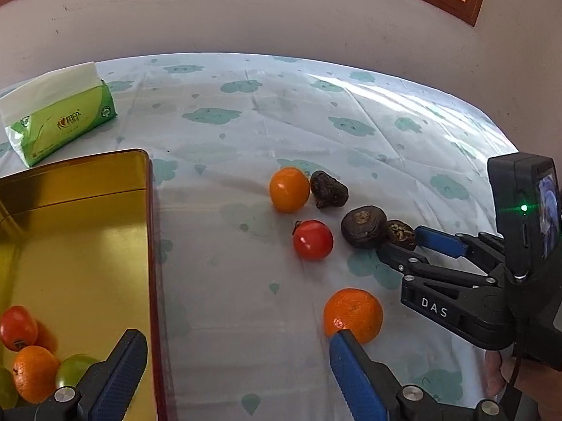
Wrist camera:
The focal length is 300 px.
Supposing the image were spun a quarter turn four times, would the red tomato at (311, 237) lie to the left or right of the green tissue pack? right
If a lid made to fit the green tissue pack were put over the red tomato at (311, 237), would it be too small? no
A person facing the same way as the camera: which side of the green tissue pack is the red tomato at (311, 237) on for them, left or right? right
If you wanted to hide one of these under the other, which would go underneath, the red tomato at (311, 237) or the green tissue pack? the red tomato
